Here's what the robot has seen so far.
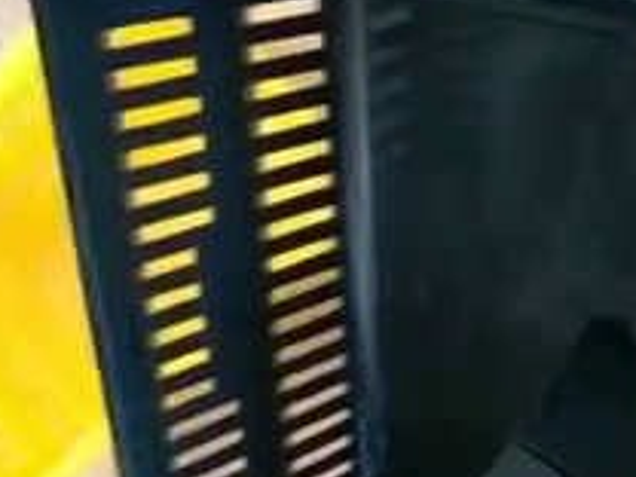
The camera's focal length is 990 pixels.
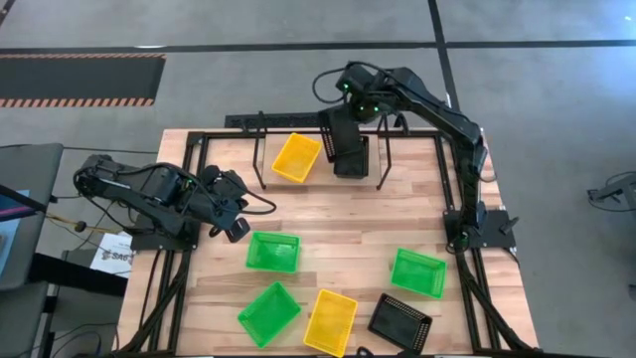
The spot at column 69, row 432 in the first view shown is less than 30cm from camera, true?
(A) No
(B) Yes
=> A
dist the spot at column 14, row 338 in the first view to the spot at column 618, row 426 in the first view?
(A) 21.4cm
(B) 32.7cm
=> B
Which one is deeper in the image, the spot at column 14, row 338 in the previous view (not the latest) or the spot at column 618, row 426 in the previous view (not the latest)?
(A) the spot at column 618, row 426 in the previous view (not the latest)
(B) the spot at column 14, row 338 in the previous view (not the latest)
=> B
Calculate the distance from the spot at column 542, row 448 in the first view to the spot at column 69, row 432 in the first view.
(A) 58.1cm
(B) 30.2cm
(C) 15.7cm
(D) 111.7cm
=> B
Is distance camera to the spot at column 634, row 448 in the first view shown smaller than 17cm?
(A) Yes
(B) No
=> A
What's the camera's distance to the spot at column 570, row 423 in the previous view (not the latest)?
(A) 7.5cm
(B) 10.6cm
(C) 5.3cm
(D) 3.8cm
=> A
